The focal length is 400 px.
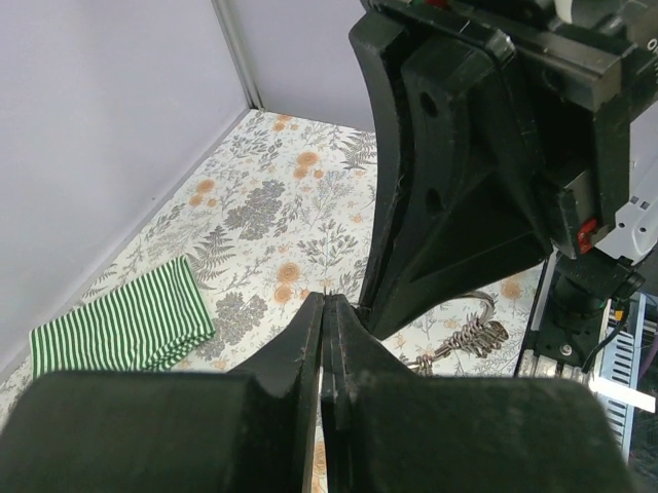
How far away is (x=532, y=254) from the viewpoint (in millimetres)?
155

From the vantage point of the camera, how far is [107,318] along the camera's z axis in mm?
657

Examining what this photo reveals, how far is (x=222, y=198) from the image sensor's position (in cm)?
80.5

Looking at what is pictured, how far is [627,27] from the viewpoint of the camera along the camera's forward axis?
0.096 meters

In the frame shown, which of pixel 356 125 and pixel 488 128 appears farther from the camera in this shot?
pixel 356 125

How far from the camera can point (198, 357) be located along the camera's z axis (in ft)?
1.988

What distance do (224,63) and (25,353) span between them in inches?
27.53

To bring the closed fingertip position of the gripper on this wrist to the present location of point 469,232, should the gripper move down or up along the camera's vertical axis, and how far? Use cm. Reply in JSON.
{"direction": "up", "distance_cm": 2.6}

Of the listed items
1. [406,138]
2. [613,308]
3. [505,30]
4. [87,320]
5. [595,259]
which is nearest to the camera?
[505,30]

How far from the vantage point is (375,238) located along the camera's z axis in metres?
0.156

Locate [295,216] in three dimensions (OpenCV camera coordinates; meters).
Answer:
(-0.067, -0.067, 0.745)

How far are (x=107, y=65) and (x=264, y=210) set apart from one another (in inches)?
14.11

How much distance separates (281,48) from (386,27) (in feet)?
2.808

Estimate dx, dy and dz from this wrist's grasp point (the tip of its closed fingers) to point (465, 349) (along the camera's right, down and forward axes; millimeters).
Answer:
(189, 117, 402)

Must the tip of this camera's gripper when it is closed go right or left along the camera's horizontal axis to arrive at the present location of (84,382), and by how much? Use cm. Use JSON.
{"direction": "left", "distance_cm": 1.7}

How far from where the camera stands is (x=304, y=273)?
0.666 meters

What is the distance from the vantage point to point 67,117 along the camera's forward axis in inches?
25.01

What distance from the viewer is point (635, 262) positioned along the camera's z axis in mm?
425

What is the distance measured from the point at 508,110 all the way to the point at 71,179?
0.758m

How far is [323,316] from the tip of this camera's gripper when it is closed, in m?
0.034

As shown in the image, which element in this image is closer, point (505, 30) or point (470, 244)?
point (505, 30)

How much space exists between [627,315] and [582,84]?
1.970 ft

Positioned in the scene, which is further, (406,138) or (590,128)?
(406,138)

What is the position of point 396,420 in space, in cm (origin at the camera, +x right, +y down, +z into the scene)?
(0.5, 1.3, 3.1)

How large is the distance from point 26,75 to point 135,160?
0.728 feet

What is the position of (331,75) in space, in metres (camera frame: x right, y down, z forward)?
(0.000, -0.379, 0.855)

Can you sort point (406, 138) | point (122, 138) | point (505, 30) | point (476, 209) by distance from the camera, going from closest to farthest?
point (505, 30) < point (406, 138) < point (476, 209) < point (122, 138)
